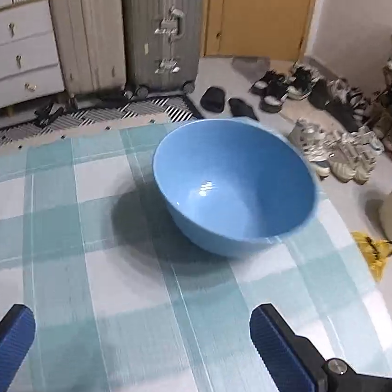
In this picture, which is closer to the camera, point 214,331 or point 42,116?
point 214,331

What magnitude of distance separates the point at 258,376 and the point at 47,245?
268 mm

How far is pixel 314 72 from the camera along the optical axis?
176.7 centimetres

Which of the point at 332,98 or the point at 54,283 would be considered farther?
the point at 332,98

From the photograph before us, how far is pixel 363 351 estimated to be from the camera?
0.250 m

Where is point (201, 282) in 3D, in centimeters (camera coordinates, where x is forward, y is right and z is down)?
(28.7, 0.7, 8.9)

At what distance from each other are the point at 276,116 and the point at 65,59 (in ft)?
3.497

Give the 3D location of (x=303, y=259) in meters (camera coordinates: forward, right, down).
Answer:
(0.323, 0.133, 0.072)

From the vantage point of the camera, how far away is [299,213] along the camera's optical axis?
0.275 m

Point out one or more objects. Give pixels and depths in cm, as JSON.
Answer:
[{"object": "pale bowl", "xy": [234, 187], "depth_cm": 35.9}]

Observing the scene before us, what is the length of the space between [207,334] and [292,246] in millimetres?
152

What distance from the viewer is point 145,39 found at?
3.798ft

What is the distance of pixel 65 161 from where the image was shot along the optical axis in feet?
1.255

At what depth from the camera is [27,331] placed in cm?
8.8

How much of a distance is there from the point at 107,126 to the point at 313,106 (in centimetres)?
119.3

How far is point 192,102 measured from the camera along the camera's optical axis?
1389 millimetres

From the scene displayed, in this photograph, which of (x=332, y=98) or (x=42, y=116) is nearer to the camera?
(x=42, y=116)

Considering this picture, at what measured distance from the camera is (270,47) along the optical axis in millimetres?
1959
